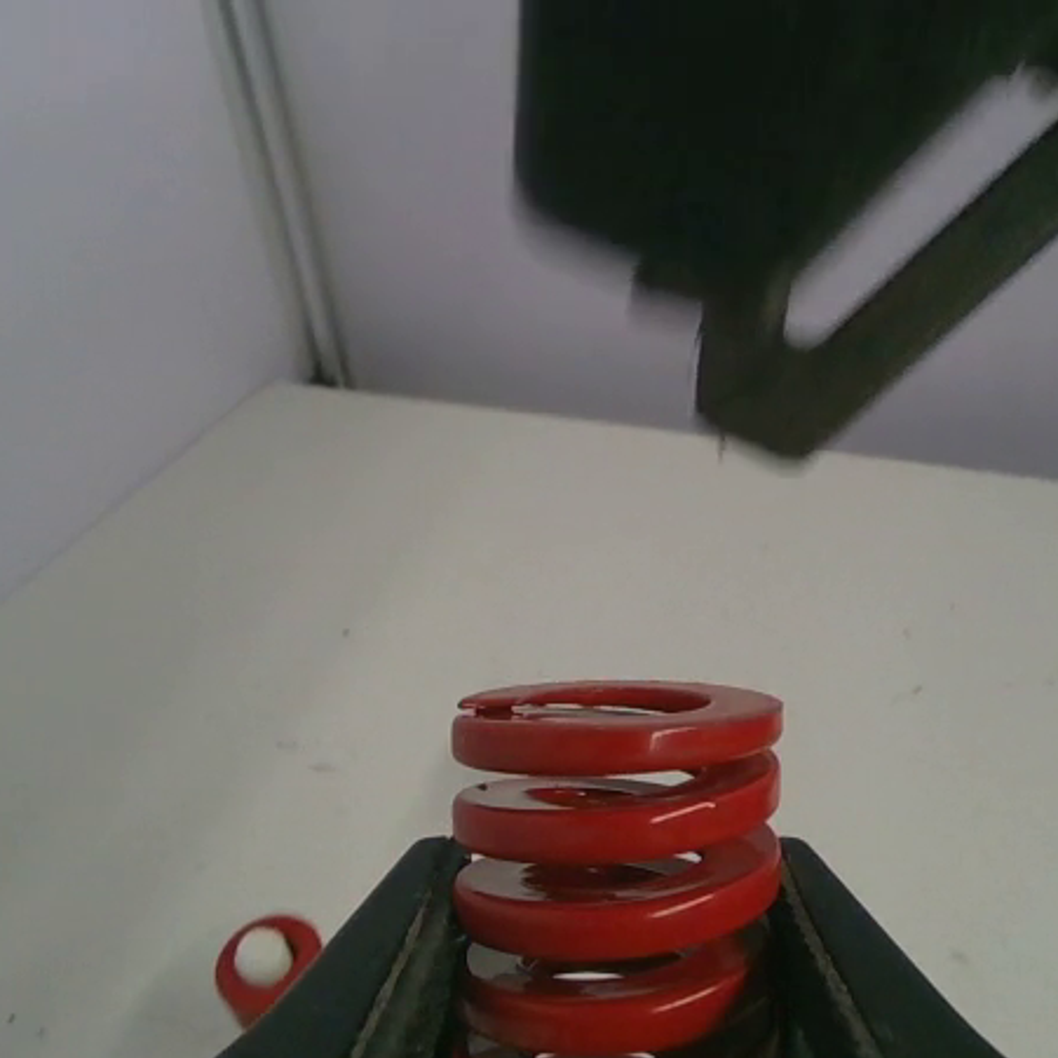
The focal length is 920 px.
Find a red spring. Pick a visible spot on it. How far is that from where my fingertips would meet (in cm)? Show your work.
Where the fingertips would meet: at (616, 903), depth ~ 9.5 cm
Red spring: at (615, 991), depth ~ 7.7 cm
Forward = object depth - fingertip depth = 7.7 - 9.5 = -1.8 cm
Right of the fingertips ~ 0.0 cm
Down from the fingertips ~ 0.1 cm
Distance = sqrt(forward**2 + right**2 + down**2) = sqrt((-1.8)**2 + 0.0**2 + 0.1**2) = 1.8 cm
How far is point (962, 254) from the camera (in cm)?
9.8
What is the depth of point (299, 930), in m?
0.273
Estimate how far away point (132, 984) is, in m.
0.322
